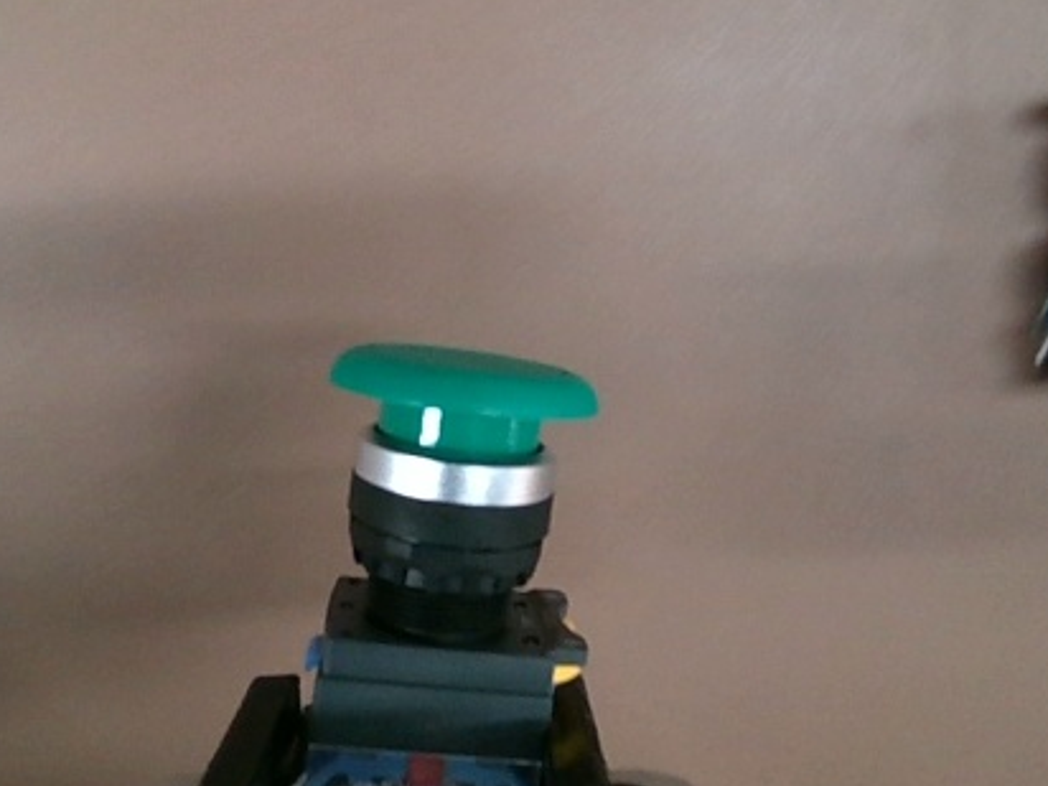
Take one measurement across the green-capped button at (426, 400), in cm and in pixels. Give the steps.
Real size ≈ 3.0 cm
Endpoints: (349, 390), (566, 419)
Size in pixels = √((566 − 349)² + (419 − 390)²) = 219 px
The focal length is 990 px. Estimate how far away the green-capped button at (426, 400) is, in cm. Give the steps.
Depth = focal length × real size ÷ size in pixels = 990 × 3.0 ÷ 219 = 13.6 cm
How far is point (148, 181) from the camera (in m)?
0.261
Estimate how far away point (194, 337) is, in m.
0.270
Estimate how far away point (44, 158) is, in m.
0.260
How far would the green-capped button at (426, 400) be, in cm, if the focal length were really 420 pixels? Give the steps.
Depth = focal length × real size ÷ size in pixels = 420 × 3.0 ÷ 219 = 5.8 cm
